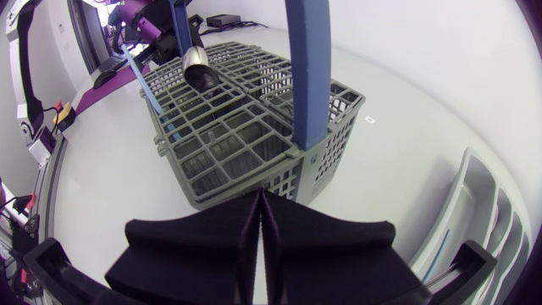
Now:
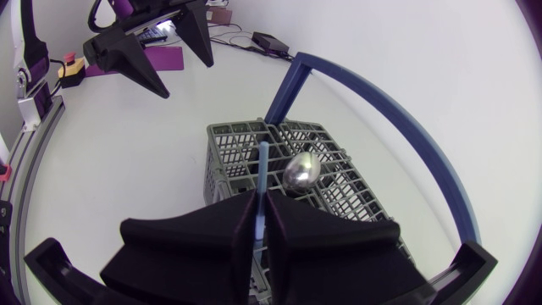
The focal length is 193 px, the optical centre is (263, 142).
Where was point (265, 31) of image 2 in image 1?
[217, 13]
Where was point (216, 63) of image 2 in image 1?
hidden
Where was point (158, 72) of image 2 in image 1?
[131, 82]
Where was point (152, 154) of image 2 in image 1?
[133, 131]
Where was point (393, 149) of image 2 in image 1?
[363, 54]
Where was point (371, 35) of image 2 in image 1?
out of view
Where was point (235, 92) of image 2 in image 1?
hidden
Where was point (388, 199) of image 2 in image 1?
[365, 92]
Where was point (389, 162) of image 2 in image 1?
[360, 65]
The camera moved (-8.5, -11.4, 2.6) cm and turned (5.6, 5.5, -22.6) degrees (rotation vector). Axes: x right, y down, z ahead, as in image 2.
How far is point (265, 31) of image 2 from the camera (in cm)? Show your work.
Same point in image 1: (217, 13)
Lens distortion: too large to triangulate
Depth ≈ 116.5 cm
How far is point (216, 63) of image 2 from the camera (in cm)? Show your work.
Same point in image 1: hidden, so can't triangulate
Depth ≈ 60.7 cm
